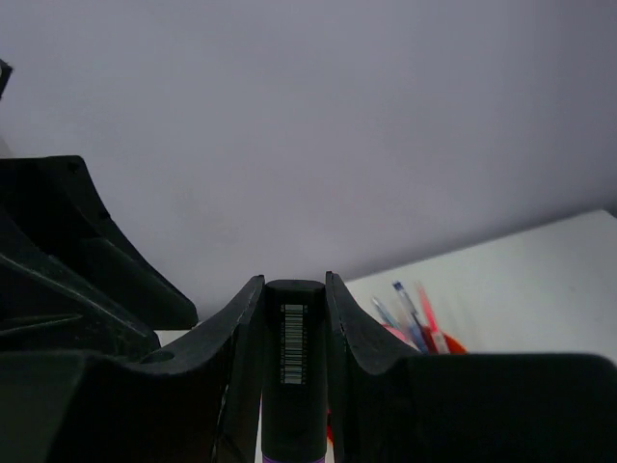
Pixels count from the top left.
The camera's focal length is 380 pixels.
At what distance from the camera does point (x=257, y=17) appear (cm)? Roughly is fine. 42
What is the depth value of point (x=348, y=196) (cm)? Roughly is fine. 55
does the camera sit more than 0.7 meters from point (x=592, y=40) no
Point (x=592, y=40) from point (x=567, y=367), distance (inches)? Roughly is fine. 23
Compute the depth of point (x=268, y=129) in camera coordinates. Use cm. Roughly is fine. 48
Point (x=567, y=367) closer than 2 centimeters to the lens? no
